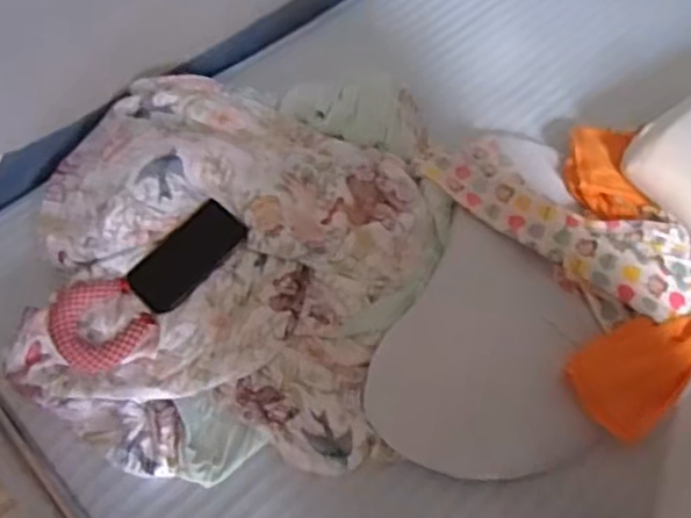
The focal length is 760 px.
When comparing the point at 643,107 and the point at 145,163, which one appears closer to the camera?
the point at 145,163

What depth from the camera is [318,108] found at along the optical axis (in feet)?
3.674

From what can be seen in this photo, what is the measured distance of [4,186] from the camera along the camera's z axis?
113.0 centimetres

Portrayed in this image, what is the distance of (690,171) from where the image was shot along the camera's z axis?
108.2 centimetres

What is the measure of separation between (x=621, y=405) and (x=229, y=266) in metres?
0.508

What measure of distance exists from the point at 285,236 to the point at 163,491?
340mm

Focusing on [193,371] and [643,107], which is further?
[643,107]

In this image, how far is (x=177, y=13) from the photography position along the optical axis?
218.9 centimetres

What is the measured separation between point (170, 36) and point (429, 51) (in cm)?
116.3

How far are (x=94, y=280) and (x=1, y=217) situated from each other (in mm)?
246

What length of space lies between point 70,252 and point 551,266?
638 millimetres

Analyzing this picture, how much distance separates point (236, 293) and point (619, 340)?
1.600 ft

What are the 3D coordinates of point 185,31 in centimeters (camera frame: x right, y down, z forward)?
(-47.0, -66.5, 221.0)

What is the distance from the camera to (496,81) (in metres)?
1.274

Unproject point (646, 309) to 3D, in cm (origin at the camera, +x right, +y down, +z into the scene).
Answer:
(38.5, 6.5, 97.0)

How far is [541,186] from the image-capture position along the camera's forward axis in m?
1.108

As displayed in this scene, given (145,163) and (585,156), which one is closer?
(145,163)

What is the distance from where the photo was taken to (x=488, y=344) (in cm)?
92.4

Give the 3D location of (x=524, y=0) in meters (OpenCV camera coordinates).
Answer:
(0.326, -0.471, 1.380)

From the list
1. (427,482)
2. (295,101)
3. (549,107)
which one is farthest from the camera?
(549,107)

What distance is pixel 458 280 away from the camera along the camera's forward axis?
0.968 metres

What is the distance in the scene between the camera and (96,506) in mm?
880

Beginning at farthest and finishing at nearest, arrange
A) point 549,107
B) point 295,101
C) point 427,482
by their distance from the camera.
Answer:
point 549,107 > point 295,101 > point 427,482
